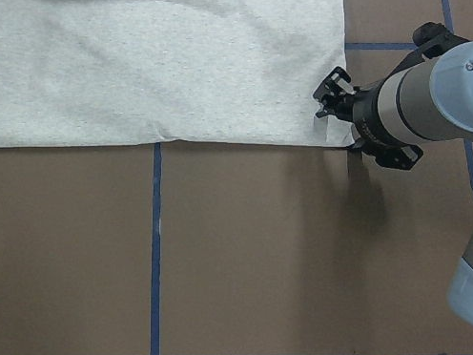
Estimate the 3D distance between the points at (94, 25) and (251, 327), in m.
0.439
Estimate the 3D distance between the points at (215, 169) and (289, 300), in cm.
18.0
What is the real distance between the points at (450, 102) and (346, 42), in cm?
36.3
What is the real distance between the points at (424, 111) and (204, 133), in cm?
31.4
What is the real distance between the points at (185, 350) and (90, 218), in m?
0.193
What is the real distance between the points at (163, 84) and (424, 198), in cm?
35.7
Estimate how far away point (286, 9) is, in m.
0.902
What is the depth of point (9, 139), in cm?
83.6
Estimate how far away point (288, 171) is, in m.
0.841
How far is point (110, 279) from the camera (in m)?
0.789
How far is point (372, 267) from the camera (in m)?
0.795
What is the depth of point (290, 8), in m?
0.904
